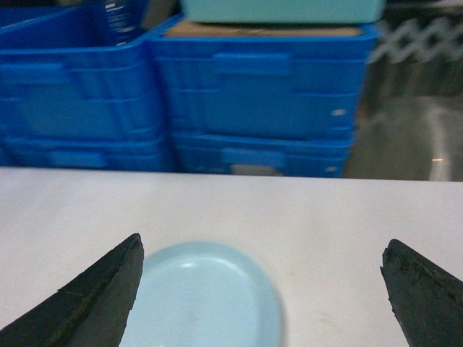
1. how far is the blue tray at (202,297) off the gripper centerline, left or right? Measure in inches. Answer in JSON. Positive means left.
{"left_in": 1.9}
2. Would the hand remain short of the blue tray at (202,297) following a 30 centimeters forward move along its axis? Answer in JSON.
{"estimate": false}
